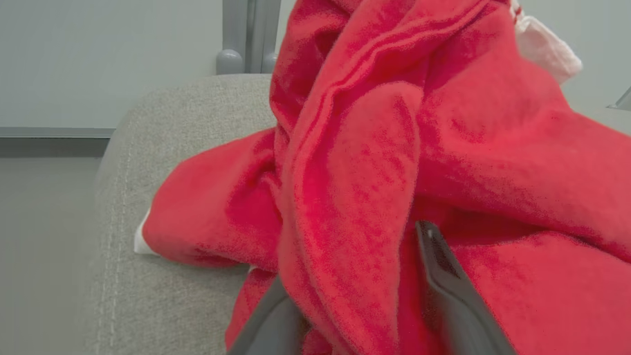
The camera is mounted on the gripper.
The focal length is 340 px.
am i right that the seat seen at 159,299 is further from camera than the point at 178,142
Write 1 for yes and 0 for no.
0
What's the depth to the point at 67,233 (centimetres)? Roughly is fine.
About 55 centimetres.
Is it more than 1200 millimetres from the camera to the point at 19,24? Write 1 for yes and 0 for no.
0
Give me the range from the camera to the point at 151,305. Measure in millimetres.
The depth is 167 millimetres.
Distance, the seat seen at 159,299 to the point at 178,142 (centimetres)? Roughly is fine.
Looks like 11 centimetres.
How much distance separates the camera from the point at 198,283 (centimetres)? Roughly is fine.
The point at 198,283 sits about 17 centimetres away.
